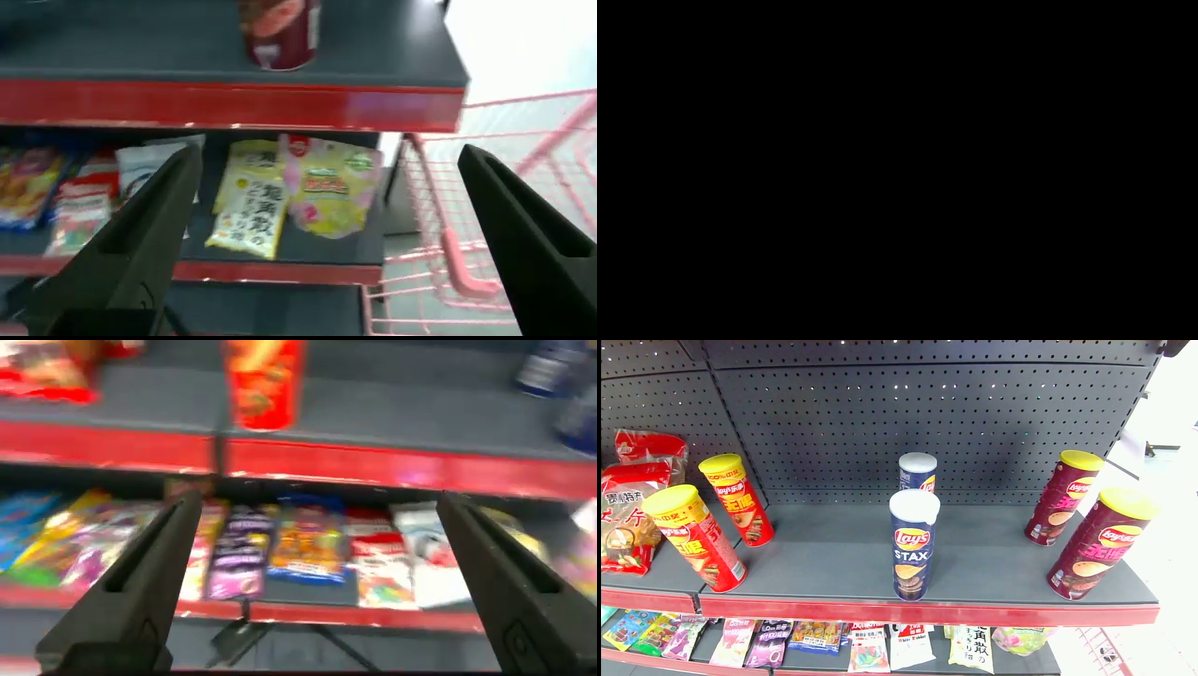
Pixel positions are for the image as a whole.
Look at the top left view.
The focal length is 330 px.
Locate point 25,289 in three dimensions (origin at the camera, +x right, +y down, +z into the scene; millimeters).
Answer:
(-780, 347, 973)

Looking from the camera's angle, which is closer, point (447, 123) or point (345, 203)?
point (447, 123)

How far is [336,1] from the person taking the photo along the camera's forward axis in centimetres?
36.4

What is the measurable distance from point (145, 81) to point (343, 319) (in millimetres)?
843

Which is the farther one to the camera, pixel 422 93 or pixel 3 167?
pixel 3 167

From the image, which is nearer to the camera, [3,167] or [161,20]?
[161,20]

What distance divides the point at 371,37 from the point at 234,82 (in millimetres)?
136

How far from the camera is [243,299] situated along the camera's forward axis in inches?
37.85

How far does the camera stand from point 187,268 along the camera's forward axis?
2.108ft

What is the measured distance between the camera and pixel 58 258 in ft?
2.108

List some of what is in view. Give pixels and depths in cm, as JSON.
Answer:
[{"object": "pink cart", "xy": [454, 257], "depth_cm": 40.8}]

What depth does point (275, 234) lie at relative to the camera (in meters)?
0.639

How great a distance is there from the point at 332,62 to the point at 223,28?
12.8 centimetres

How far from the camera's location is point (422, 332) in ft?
3.162

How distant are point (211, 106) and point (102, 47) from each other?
0.428 ft

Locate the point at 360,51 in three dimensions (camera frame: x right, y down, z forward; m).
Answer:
(0.055, -0.104, 0.303)

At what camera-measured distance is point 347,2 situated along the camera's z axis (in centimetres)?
36.3

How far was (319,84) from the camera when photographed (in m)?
0.283
